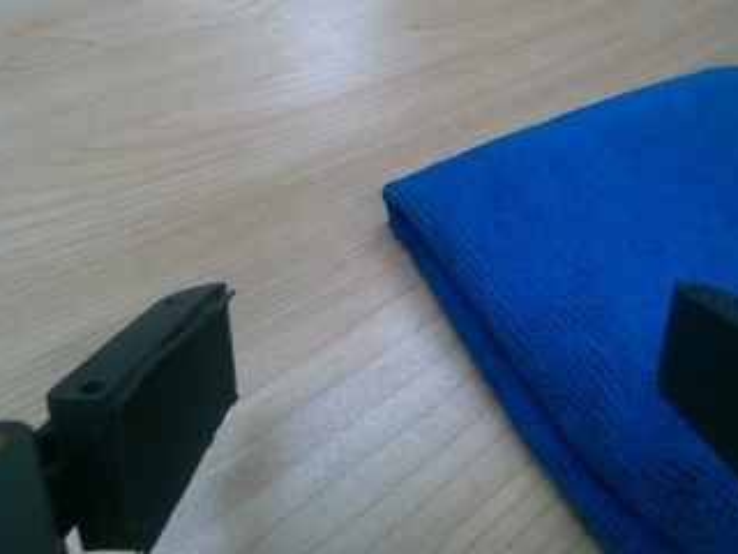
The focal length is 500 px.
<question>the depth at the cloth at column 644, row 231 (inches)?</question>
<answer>5.6</answer>
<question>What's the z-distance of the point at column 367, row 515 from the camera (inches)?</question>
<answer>4.6</answer>
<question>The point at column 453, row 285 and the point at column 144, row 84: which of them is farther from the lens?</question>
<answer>point at column 144, row 84</answer>
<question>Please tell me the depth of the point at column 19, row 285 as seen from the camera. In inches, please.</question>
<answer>5.5</answer>
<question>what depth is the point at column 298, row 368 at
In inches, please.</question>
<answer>5.3</answer>
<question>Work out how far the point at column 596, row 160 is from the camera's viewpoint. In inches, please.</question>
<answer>6.0</answer>
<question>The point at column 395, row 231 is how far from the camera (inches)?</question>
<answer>6.0</answer>
